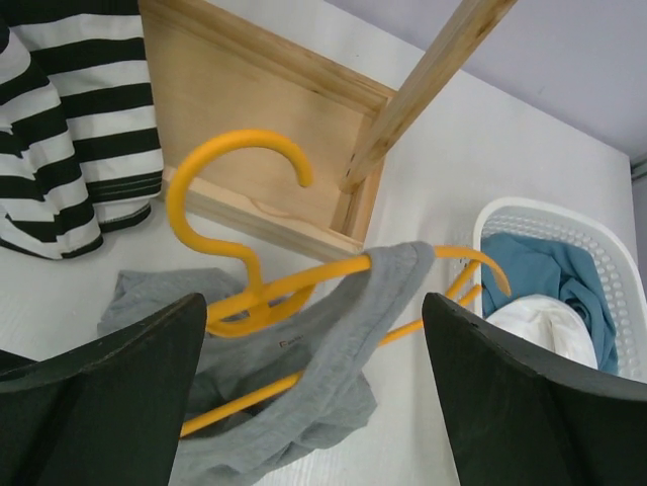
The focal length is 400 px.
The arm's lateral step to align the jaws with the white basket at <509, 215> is 9 inches to the right.
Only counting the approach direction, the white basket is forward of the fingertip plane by 10 inches.
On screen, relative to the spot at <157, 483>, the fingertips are higher.
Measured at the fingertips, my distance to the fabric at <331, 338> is 4 inches.
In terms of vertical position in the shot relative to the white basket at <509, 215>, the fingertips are further down.
